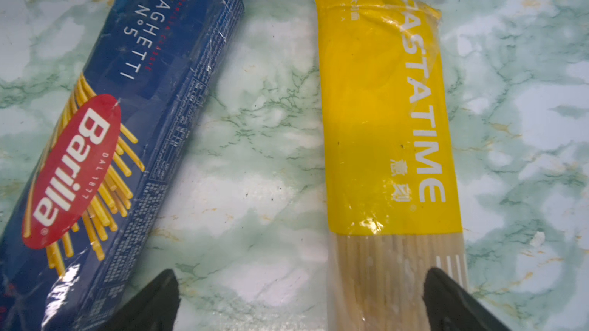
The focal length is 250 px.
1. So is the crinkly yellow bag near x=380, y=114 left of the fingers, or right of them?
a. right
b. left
a
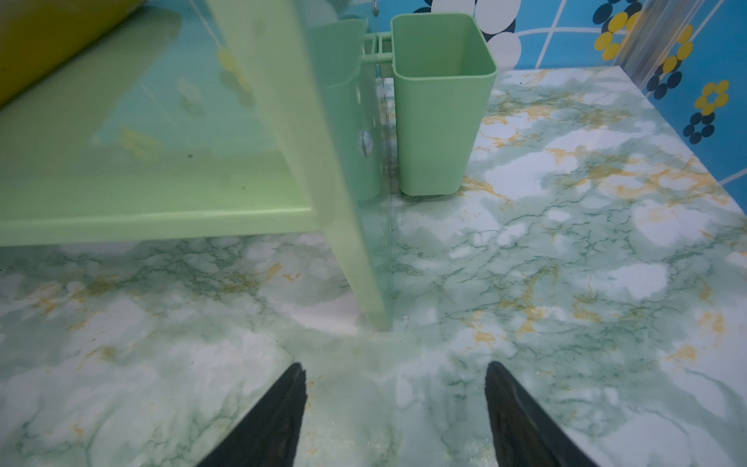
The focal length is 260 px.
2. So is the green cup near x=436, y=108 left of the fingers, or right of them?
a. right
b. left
a
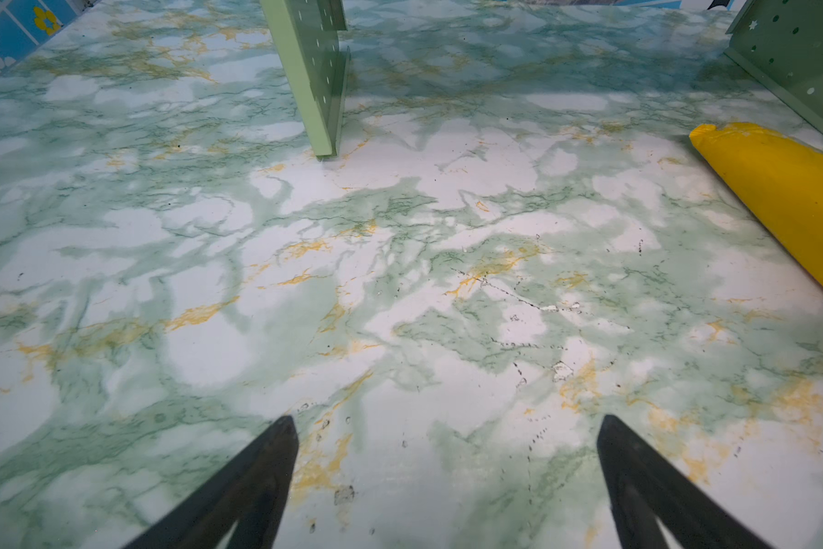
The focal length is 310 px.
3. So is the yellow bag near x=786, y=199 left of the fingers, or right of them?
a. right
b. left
a
